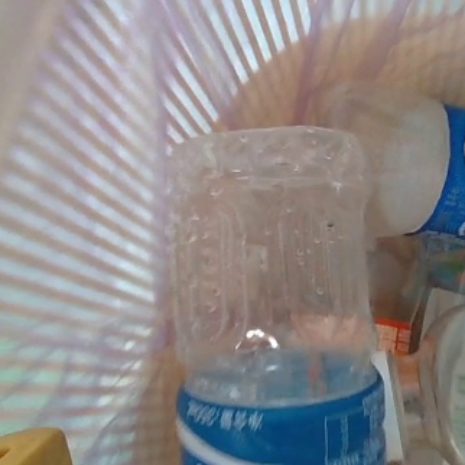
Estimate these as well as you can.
Counting pixel columns from the left edge, does the bin near column 7, row 234 come before the middle column? Yes
Which side should I shove the bin near column 7, row 234 from, right or left, so it slides out of the frame across the more distant side edge? Left
